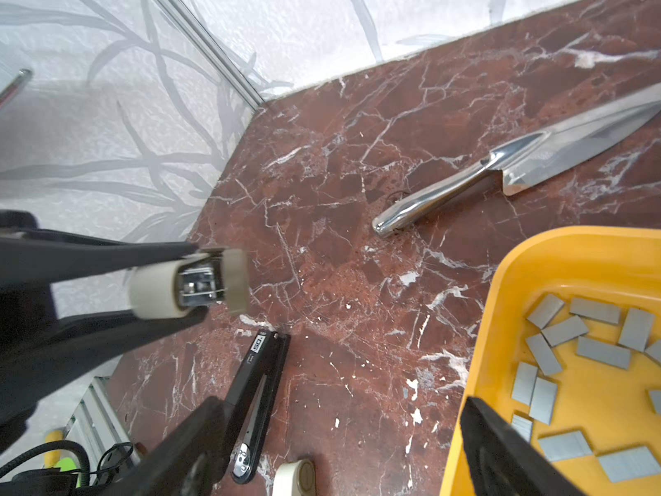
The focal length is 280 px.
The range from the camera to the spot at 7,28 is 0.473m.
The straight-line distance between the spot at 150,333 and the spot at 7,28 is 0.686m.
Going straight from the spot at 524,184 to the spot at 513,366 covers 0.161m.
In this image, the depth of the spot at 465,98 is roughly 0.367m.
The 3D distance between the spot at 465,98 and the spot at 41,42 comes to 0.708m.
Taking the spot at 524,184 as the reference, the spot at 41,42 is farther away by 0.235m.
